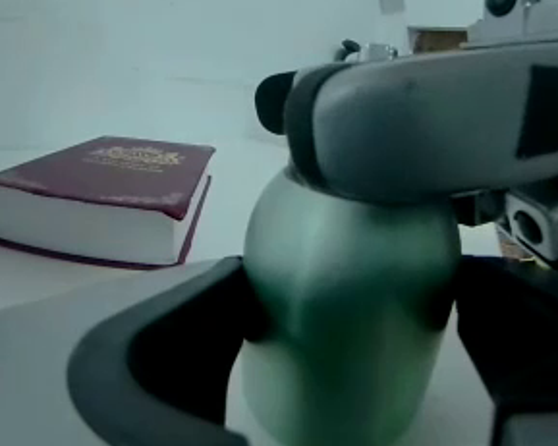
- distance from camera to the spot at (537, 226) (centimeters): 9.8
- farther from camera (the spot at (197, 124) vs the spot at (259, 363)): spot at (197, 124)
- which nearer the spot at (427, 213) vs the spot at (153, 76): spot at (427, 213)
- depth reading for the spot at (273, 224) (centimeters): 10.2
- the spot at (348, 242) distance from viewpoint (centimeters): 8.5
